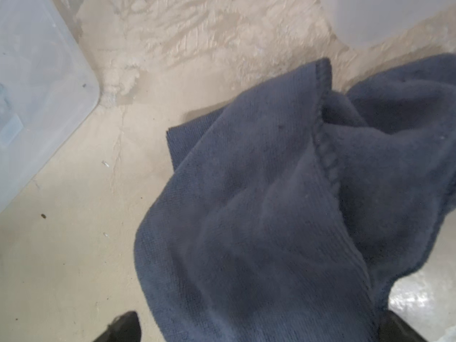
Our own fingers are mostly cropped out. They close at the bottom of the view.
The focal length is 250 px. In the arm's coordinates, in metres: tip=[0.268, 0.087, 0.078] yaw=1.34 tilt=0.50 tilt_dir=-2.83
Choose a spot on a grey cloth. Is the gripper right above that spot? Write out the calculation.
Grey cloth: at (225, 248)
Spot straight below the gripper: (267, 317)
Gap right in the image ≈ -0.023 m
Gap up in the image ≈ 0.024 m
Image right, in the arm's axes = (cos(yaw), sin(yaw)) = (cos(1.34), sin(1.34)) = (0.229, 0.973)
Image up, in the arm's axes = (-sin(yaw), cos(yaw)) = (-0.973, 0.229)
Move = gap right · image right + gap up · image up = -0.023 · (0.229, 0.973) + 0.024 · (-0.973, 0.229) = (-0.029, -0.017) m
Goal = tip + move = (0.268, 0.087) + (-0.029, -0.017) = (0.239, 0.070) m
Length of the move = √((-0.029)² + (-0.017)²) = 0.034 m
Lined up (within 0.02 m)? 0.034 ≥ 0.02, so no
